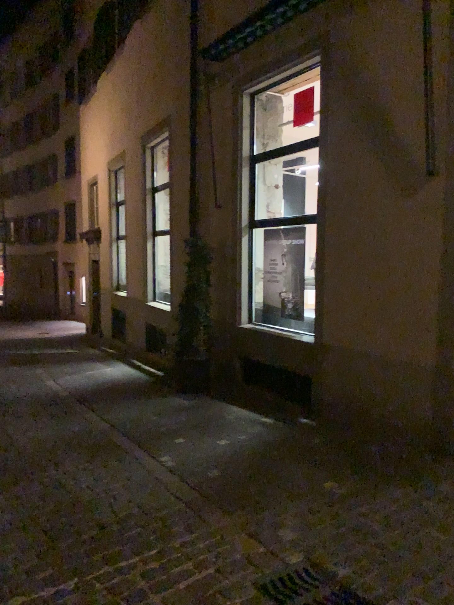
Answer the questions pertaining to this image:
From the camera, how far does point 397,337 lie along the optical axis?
4477 millimetres

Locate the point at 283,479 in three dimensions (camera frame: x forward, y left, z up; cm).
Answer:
(391, -45, -143)

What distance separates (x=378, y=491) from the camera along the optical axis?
3.61 m

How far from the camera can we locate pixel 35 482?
12.8ft

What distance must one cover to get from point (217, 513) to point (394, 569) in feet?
3.98

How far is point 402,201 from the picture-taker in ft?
14.4

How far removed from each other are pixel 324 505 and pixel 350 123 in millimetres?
3451

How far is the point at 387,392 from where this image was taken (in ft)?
15.0

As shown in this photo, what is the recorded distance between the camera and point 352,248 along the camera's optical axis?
4.87m

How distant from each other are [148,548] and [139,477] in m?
1.07

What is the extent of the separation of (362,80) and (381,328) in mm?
2337

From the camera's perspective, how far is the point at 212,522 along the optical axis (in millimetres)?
3305

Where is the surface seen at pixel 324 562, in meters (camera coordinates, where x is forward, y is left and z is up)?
(2.80, -0.54, -1.48)

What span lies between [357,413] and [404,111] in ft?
9.20

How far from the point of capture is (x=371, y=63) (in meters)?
4.64

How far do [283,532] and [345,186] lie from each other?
3.20 meters

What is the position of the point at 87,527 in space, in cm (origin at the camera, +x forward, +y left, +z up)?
(324, 89, -149)

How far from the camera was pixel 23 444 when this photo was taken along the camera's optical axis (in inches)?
183
